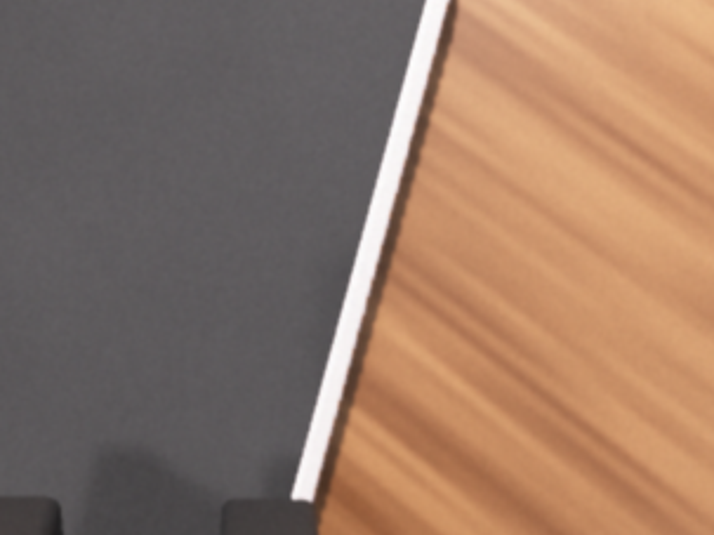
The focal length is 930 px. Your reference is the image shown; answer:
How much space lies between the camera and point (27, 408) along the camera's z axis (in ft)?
0.35

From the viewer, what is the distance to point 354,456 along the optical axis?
0.11 m

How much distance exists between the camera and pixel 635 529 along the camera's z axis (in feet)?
0.37

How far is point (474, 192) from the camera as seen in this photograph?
0.12 meters

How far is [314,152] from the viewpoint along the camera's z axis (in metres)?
0.11

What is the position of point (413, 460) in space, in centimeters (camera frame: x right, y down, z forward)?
(0.7, 2.4, 11.4)

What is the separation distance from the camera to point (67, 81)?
0.362 feet

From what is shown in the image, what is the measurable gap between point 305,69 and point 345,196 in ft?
0.05

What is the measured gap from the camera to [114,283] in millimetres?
108

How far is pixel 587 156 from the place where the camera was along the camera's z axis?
115 millimetres

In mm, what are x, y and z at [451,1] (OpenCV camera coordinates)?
(11, -33, 117)

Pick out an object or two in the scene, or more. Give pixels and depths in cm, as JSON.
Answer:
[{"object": "phone", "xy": [50, 279], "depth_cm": 10.9}]
